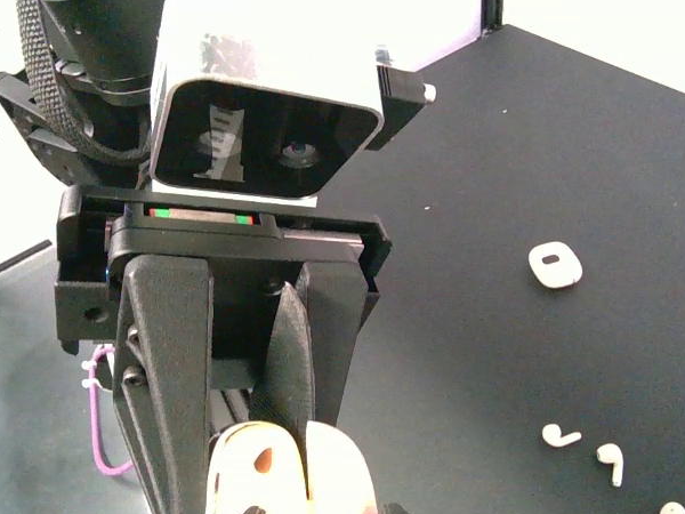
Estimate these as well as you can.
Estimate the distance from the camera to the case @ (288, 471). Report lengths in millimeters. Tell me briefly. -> About 121 mm from the camera.
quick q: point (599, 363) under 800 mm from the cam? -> yes
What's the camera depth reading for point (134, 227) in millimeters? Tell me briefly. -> Around 126 mm.
